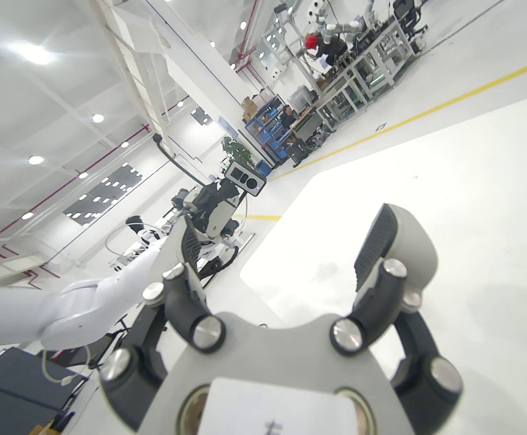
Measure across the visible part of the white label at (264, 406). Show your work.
Real span ≈ 3.6 cm
Endpoints: (205, 406), (353, 406)
Span in the image = 353 - 205 = 148 px
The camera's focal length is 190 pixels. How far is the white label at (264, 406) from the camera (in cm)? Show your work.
Distance from the camera = focal length × real span / span in the image = 190 × 3.6 / 148 = 4.6 cm
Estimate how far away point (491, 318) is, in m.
0.19
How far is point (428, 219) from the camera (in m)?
0.32
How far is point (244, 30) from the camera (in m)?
6.12
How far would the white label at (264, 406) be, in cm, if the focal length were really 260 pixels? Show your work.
Distance from the camera = focal length × real span / span in the image = 260 × 3.6 / 148 = 6.3 cm
